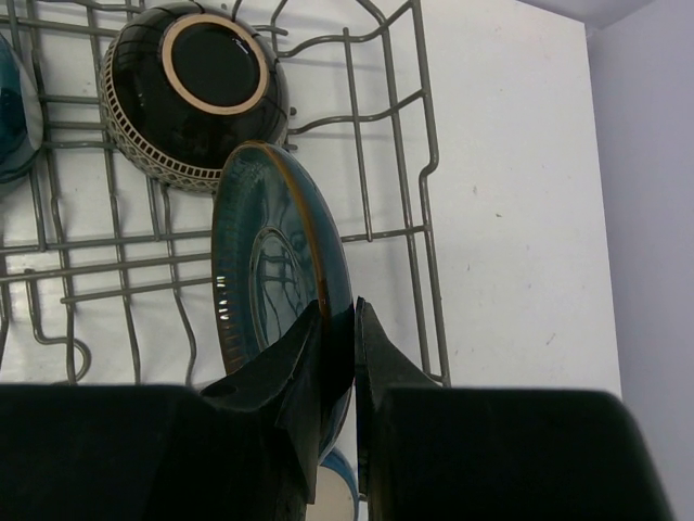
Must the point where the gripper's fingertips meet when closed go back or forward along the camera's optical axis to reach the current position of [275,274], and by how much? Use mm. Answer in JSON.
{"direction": "forward", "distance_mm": 47}

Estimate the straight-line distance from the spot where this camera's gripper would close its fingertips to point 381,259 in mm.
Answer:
204

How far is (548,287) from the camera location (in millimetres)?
451

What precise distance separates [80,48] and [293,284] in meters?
0.205

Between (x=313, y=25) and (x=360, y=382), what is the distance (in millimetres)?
326

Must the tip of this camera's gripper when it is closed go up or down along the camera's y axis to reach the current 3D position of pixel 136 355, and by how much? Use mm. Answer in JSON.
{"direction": "down", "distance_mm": 41}

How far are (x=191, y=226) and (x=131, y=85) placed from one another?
0.299 ft

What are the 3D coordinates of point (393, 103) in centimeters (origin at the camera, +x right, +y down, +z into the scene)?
(2.7, -10.9, 30.1)

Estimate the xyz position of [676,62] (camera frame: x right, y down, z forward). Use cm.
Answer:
(36.1, -22.0, 47.5)

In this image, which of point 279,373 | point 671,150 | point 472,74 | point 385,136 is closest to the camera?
point 279,373

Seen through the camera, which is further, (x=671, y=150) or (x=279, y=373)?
(x=671, y=150)

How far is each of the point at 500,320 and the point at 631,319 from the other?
0.242 meters

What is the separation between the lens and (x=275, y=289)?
19.8 cm

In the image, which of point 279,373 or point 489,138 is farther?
point 489,138

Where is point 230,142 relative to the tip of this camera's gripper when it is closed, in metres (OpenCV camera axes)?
(-0.065, -0.083, 0.090)

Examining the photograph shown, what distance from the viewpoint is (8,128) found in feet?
0.633

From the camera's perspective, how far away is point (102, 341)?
0.820 feet

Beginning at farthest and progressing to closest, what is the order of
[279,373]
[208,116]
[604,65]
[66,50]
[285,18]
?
[604,65] → [285,18] → [66,50] → [208,116] → [279,373]

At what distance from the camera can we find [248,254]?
0.214 metres

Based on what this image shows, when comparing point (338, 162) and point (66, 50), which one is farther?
point (338, 162)

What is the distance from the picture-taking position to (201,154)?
236 millimetres

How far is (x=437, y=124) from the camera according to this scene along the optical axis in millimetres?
388

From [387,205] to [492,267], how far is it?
0.432ft

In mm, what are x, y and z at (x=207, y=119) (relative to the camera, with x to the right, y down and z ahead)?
(-78, -73, 223)

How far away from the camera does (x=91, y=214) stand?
250mm

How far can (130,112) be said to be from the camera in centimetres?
22.2

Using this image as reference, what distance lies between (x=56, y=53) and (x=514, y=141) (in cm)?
38.9
